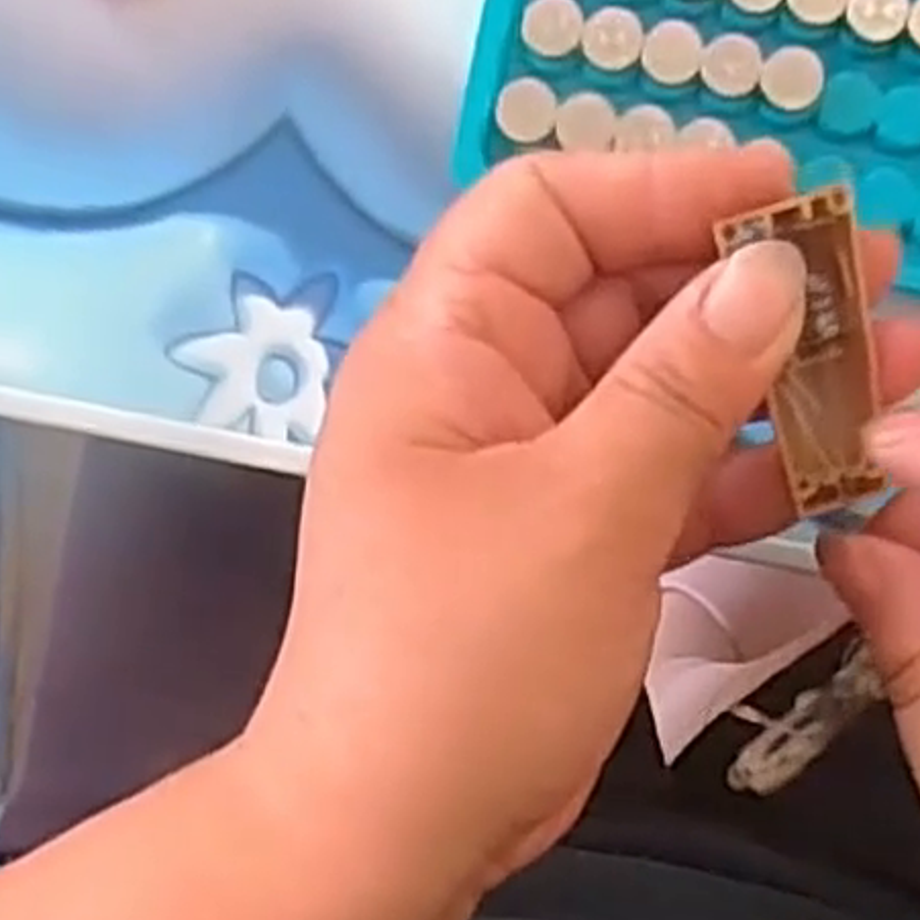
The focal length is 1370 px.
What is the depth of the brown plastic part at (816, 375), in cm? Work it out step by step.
Endpoints: (778, 203), (865, 501)
Physical span ≈ 5.0 cm
Apparent span = sqrt((865 - 778)^2 + (501 - 203)^2) = 310 px
Distance from the camera = focal length * physical span / apparent span = 1370 * 5.0 / 310 = 22.1 cm
